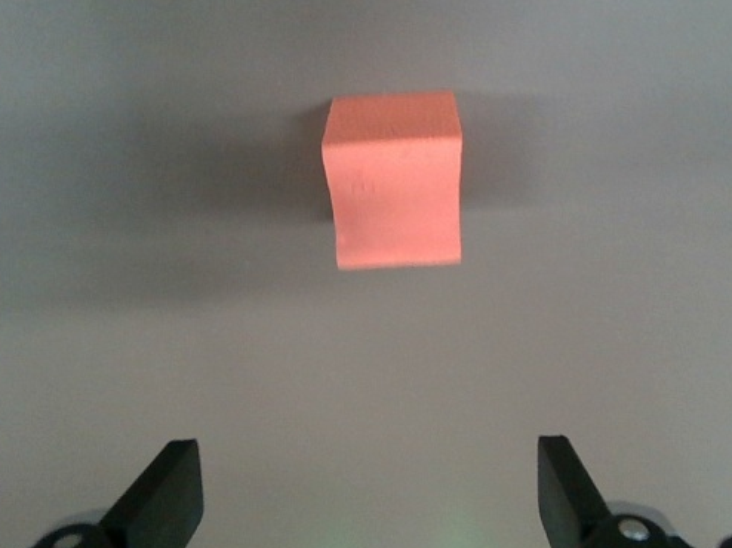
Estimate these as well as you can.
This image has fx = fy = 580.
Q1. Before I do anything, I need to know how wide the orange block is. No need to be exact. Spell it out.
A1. Five centimetres.

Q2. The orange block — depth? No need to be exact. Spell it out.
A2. Twenty-three centimetres.

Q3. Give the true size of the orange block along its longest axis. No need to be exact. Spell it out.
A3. Eight centimetres.

